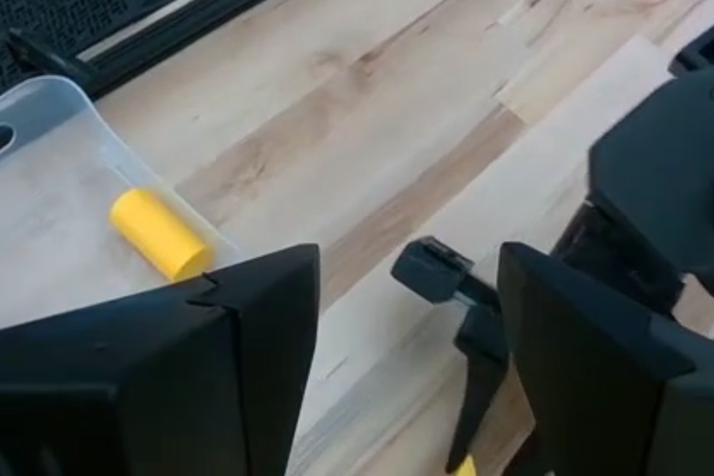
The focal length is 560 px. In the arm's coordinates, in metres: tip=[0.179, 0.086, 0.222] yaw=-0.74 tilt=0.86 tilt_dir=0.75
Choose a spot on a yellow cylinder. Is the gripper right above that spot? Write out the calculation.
Yellow cylinder: at (160, 235)
Spot straight below the gripper: (339, 408)
Error right in the picture: about -0.111 m
Error up in the picture: about 0.090 m
Picture right, in the arm's axes = (cos(yaw), sin(yaw)) = (cos(-0.74), sin(-0.74)) = (0.738, -0.674)
Picture up, in the arm's axes = (-sin(yaw), cos(yaw)) = (0.674, 0.738)
Move = error right * picture right + error up * picture up = -0.111 * (0.738, -0.674) + 0.090 * (0.674, 0.738) = (-0.021, 0.141) m
Goal = tip + move = (0.179, 0.086) + (-0.021, 0.141) = (0.158, 0.227) m
Distance to move = sqrt((-0.021)^2 + 0.141^2) = 0.143 m
Lined up (within 0.02 m)? 0.143 >= 0.02, so no
